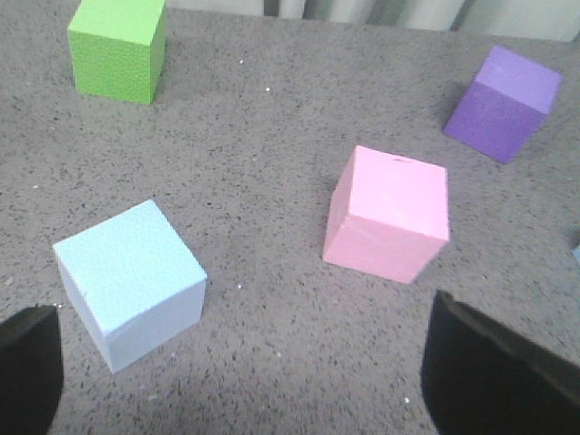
<question>For a 0.1 metres opening, is the purple cube at column 508, row 100 narrow enough? Reply YES or NO.</question>
<answer>YES</answer>
<question>please estimate depth for the purple cube at column 508, row 100
Answer in m. Answer in a sentence.</question>
<answer>The purple cube at column 508, row 100 lies at roughly 0.405 metres from the camera.</answer>
